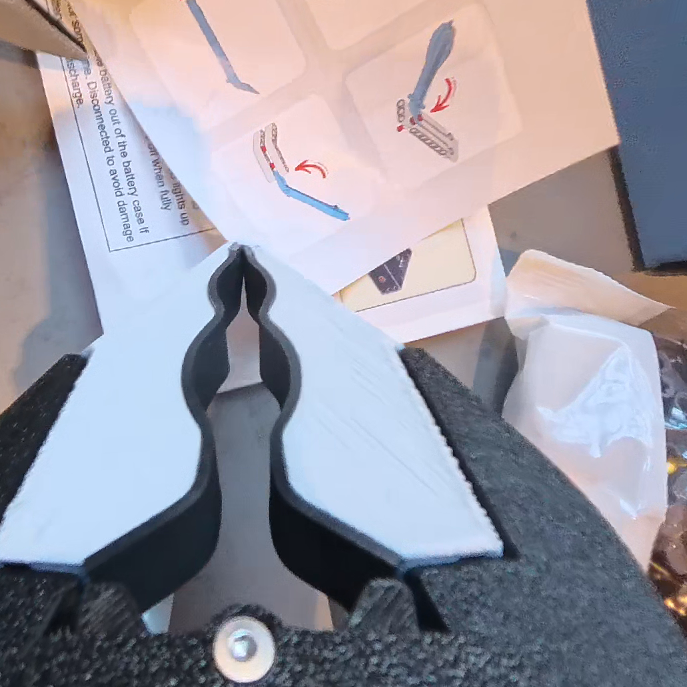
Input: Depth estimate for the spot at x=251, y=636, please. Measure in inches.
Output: 2.2
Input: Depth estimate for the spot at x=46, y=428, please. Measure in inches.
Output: 2.9
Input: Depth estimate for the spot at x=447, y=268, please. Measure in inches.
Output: 7.4
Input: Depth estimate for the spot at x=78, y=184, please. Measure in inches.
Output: 5.9
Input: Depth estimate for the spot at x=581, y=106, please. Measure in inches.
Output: 7.4
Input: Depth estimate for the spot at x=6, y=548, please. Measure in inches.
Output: 2.3
